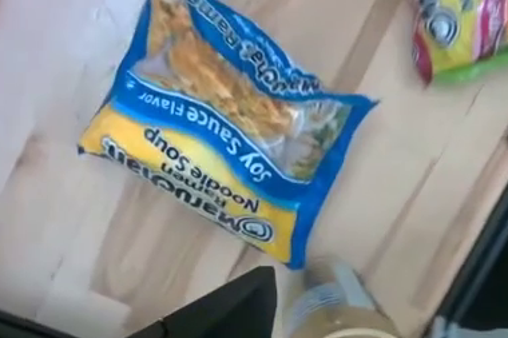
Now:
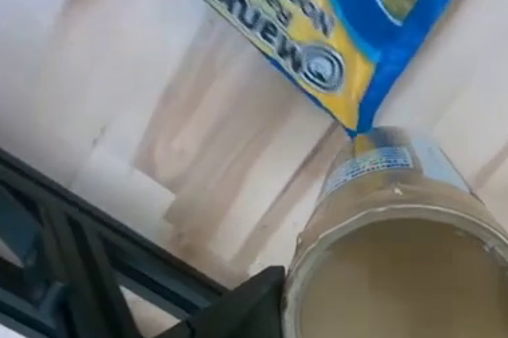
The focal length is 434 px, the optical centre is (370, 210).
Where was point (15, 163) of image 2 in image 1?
out of view
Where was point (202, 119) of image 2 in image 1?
[145, 240]
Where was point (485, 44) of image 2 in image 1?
[367, 143]
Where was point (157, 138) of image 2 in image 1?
[108, 263]
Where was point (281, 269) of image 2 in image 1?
on the gripper
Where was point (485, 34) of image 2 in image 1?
[365, 136]
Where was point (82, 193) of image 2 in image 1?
[46, 320]
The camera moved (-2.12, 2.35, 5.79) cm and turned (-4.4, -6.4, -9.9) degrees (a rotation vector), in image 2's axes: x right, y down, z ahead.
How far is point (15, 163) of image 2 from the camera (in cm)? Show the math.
Match in image 1: out of view, so can't triangulate
Depth ≈ 21.8 cm
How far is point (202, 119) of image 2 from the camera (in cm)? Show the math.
Match in image 1: (145, 240)
Lens distortion: small
Without the rotation = (145, 240) rotated by (4.4, 6.4, 9.9) degrees = (204, 173)
Parallax in y = 173 − 119 = 54 px
Pixels from centre = 173 − 210 = -37 px
Depth = (focal length × move down − pixels from centre × move ahead) ÷ parallax = (434 × 2.35 − (-37) × 5.79) ÷ 54 = (1019.9 − (-214.23)) ÷ 54 = 1234.13 ÷ 54 = 22.9 cm
